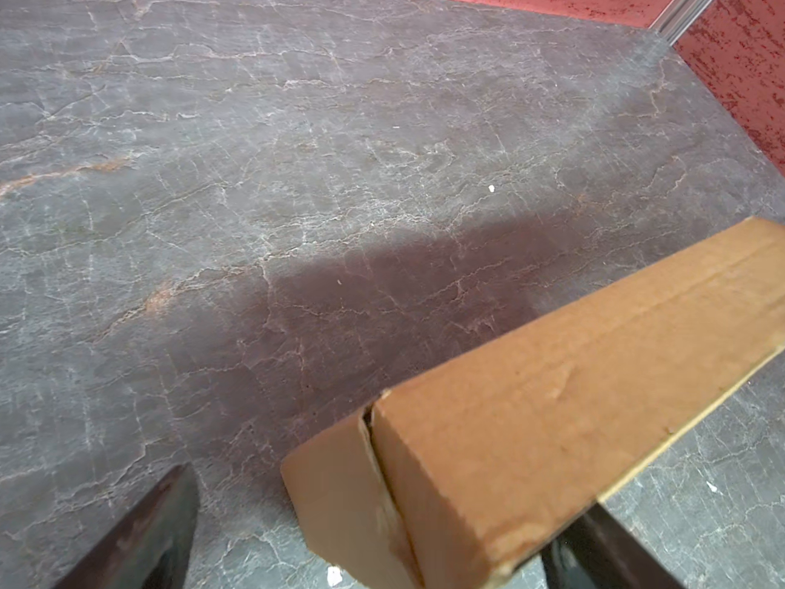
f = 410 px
Getting the fingertips onto the cardboard at pixel (522,429) requires moving 3.3 centimeters right, 2.0 centimeters up and 0.3 centimeters back.
